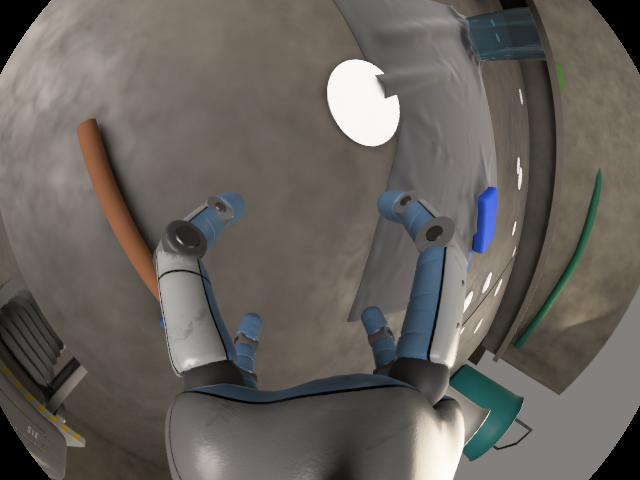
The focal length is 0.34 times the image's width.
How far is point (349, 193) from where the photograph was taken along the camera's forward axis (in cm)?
22.5

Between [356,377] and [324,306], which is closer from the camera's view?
[356,377]

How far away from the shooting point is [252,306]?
0.685 ft

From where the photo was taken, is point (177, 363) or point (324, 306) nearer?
point (177, 363)

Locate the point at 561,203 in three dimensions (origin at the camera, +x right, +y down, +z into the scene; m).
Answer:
(2.431, -0.367, 1.176)

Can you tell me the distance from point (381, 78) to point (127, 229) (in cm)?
28.3

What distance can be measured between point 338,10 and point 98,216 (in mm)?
315

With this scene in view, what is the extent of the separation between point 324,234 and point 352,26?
24.6 cm

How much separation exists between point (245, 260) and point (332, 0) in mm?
306

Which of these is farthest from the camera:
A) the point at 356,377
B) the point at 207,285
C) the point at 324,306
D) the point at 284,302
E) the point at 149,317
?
the point at 324,306

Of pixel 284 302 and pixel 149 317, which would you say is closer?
pixel 149 317

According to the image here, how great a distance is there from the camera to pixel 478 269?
0.539 metres

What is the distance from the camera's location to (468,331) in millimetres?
763

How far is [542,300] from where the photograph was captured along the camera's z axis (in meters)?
1.545

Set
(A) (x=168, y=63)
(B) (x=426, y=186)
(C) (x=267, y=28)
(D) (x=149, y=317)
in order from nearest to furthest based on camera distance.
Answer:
(A) (x=168, y=63) < (C) (x=267, y=28) < (D) (x=149, y=317) < (B) (x=426, y=186)

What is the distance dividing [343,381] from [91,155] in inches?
7.70

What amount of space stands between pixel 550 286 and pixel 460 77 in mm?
2783

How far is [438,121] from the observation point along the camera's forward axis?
0.866ft

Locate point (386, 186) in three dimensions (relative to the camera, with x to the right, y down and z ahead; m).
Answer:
(0.080, -0.064, 0.248)

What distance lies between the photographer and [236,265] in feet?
0.618

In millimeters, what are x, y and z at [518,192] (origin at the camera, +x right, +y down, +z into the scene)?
(876, -210, 658)

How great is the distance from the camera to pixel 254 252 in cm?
19.4

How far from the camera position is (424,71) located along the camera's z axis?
0.212 meters
